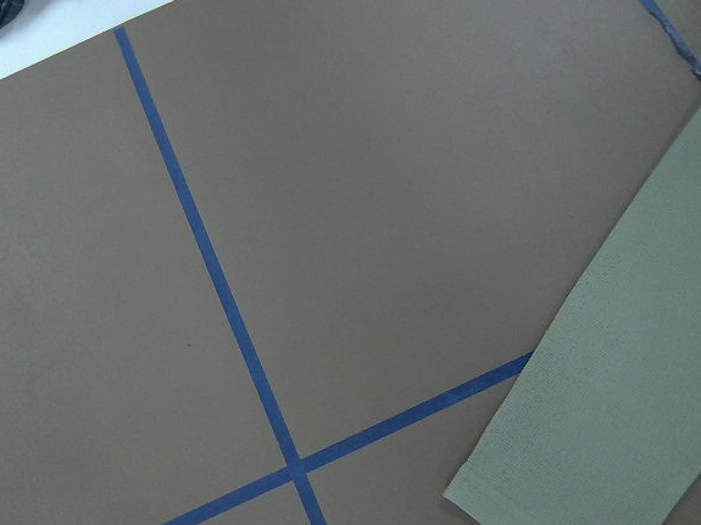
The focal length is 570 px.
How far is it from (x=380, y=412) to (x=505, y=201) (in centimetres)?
18.1

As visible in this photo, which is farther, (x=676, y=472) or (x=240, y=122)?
(x=240, y=122)

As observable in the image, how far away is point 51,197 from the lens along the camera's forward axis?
1.491ft

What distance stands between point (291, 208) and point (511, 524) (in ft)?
0.886

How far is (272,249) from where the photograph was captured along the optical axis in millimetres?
431

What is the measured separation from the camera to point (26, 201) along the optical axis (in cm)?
45.5

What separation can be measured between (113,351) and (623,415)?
0.364 metres

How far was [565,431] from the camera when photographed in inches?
15.10

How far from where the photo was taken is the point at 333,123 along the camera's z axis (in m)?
0.454

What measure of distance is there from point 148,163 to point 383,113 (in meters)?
0.193

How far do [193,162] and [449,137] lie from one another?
0.204 metres

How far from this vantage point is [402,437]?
1.281ft

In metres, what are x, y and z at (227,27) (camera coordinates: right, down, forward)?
(-0.105, -0.200, 0.484)

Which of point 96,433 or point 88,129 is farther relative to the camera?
point 88,129

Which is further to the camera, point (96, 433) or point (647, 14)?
point (647, 14)

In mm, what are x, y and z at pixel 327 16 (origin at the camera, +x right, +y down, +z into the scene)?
(-20, -207, 480)

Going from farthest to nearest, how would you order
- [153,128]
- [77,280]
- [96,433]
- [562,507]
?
1. [153,128]
2. [77,280]
3. [96,433]
4. [562,507]

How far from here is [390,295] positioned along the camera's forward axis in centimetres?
41.6

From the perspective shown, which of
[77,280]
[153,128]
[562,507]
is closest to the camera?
[562,507]

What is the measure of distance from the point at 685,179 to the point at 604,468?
21.7cm

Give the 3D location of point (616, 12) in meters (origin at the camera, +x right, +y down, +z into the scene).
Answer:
(0.213, -0.200, 0.462)

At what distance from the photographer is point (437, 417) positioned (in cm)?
39.3

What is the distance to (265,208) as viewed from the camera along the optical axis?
1.443 feet
